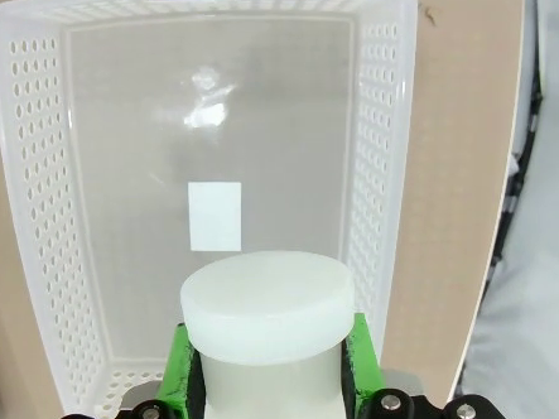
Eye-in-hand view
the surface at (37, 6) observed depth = 8 inches.
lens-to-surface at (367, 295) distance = 11 inches.
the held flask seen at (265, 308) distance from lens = 5 inches.
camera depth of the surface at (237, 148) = 12 inches.
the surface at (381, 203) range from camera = 10 inches.
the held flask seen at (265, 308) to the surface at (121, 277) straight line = 9 inches.
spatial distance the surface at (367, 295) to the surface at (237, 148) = 5 inches.
